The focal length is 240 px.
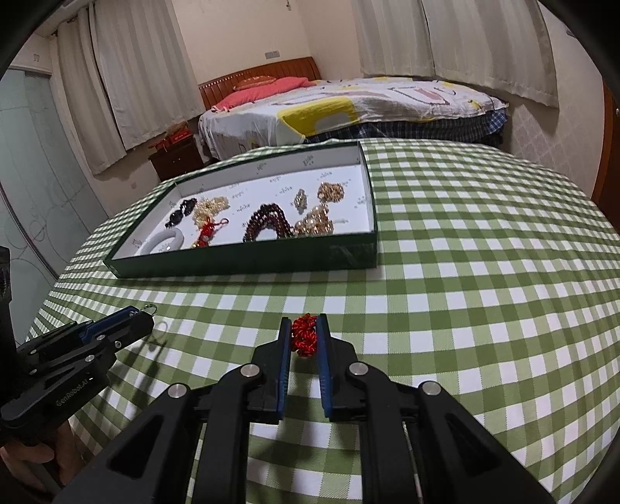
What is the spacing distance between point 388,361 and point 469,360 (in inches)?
2.06

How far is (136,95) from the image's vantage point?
140.6 cm

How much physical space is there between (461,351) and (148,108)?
2.684 m

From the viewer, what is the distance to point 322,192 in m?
0.257

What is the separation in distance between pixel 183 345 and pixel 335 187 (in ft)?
0.723

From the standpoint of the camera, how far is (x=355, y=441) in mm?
96

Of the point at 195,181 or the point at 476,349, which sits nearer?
the point at 476,349

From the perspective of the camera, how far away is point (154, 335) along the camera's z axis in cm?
17.6

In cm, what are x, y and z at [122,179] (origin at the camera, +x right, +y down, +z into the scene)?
(-192.7, -92.5, 188.1)

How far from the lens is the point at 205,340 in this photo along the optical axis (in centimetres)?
16.3

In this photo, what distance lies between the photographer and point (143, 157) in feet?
6.181

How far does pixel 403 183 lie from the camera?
0.256m

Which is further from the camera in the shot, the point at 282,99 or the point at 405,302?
the point at 282,99

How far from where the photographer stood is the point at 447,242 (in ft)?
0.579

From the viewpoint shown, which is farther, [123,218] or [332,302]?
[123,218]

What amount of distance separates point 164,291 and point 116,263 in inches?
3.71

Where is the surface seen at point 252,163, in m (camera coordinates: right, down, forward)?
(-0.077, -0.159, 0.339)

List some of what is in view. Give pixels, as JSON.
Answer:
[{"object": "red knotted-cord charm", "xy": [304, 335]}]
